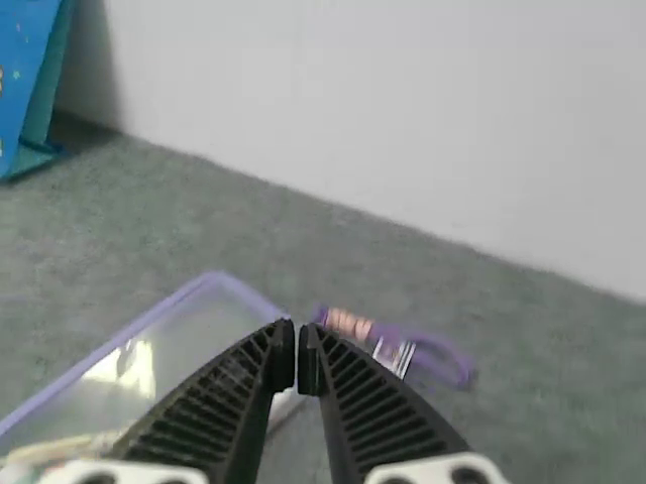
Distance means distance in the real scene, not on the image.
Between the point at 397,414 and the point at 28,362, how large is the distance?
329 millimetres

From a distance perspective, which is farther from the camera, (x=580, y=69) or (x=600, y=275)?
(x=600, y=275)

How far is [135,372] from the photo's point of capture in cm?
32.8

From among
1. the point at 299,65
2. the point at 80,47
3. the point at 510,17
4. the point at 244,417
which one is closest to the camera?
the point at 244,417

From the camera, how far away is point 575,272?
1.493ft

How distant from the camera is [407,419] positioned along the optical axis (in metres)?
0.087

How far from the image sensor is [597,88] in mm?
353

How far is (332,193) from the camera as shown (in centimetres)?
50.5

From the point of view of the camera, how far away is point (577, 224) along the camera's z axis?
1.388ft

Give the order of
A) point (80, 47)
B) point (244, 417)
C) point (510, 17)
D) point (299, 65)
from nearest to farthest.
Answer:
point (244, 417)
point (510, 17)
point (299, 65)
point (80, 47)

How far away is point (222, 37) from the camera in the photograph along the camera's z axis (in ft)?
1.457

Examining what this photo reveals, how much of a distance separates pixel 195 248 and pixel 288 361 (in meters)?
0.338

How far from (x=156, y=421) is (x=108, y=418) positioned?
26.0 centimetres

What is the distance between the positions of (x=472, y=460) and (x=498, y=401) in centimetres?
30.3

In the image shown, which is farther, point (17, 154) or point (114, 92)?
point (114, 92)

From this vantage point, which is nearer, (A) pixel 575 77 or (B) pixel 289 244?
(A) pixel 575 77

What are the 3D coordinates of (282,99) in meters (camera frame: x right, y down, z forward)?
(-0.051, -0.144, 0.459)

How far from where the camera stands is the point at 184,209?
1.538ft

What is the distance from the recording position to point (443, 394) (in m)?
0.347

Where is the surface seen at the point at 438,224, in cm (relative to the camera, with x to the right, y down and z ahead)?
(11.1, -1.9, 47.9)

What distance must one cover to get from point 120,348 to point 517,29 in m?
0.386

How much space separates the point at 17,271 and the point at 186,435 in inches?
14.96

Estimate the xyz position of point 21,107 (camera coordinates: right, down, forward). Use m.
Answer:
(-0.306, -0.133, 0.447)
